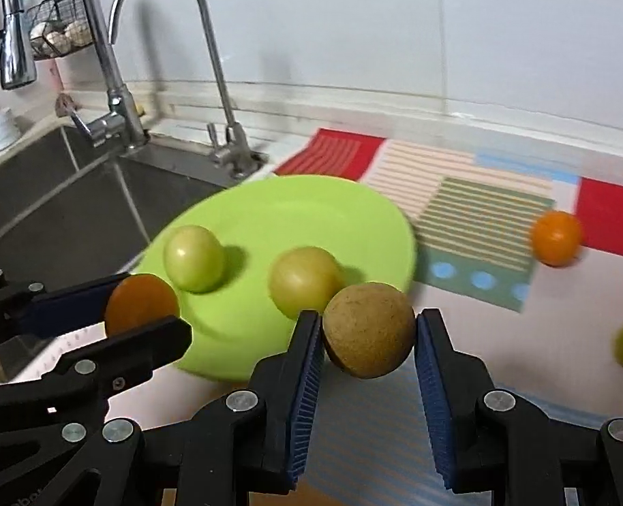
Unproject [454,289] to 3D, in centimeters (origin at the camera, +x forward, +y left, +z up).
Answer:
(28.1, -9.9, -2.7)

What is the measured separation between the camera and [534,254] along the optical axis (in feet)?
0.94

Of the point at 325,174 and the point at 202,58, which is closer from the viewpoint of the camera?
the point at 325,174

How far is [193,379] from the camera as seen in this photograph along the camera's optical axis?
261mm

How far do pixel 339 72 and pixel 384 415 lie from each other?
369mm

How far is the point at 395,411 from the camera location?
0.22 m

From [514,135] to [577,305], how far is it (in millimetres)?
183

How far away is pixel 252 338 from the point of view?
0.27m

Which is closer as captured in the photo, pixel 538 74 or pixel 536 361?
pixel 536 361

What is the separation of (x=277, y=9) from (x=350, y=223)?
0.28 meters

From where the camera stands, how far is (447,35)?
34.1 cm

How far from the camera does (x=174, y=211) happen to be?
0.48 m

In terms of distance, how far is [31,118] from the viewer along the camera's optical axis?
90.9cm

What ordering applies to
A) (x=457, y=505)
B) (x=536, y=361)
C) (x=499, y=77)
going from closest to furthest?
1. (x=457, y=505)
2. (x=536, y=361)
3. (x=499, y=77)

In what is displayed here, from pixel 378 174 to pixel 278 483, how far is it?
1.200 feet

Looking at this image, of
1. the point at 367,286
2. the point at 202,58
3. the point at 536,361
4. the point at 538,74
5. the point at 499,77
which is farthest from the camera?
the point at 202,58

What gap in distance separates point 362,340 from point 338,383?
14.6 centimetres

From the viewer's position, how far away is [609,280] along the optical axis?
0.25 m

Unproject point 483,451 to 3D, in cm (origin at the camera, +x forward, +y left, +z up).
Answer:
(6.9, -3.1, -3.9)

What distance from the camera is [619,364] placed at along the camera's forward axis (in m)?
0.20

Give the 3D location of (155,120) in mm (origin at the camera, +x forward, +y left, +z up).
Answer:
(681, 283, 226)

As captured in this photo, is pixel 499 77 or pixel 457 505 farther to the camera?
pixel 499 77

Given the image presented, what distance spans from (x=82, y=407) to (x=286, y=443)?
0.07 m
